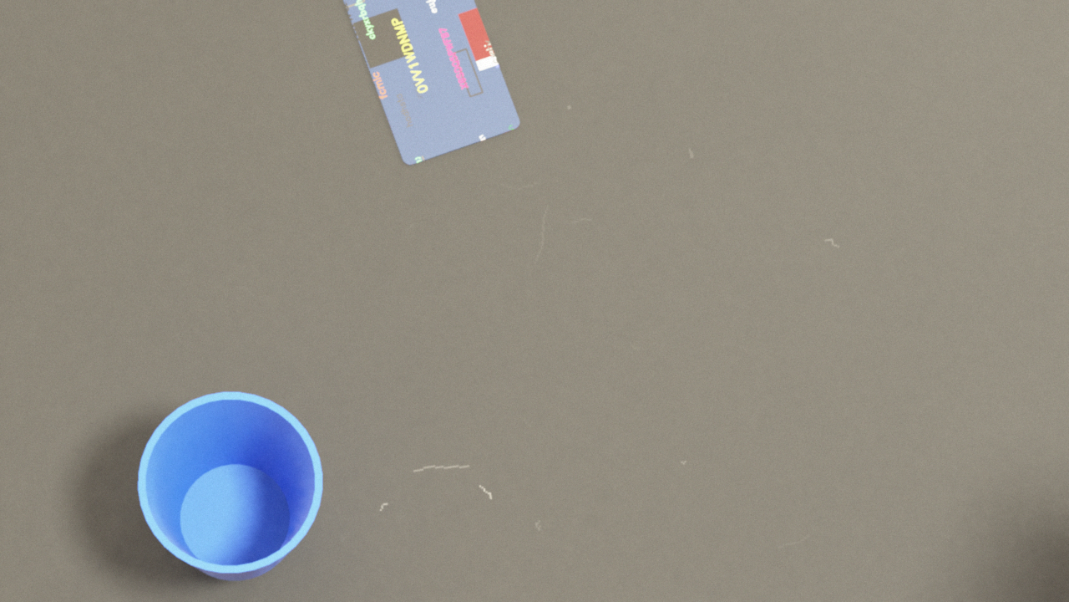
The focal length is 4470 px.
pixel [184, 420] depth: 1.84 metres
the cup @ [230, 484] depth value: 1.91 metres
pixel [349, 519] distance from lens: 1.91 metres
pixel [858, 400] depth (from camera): 1.93 metres
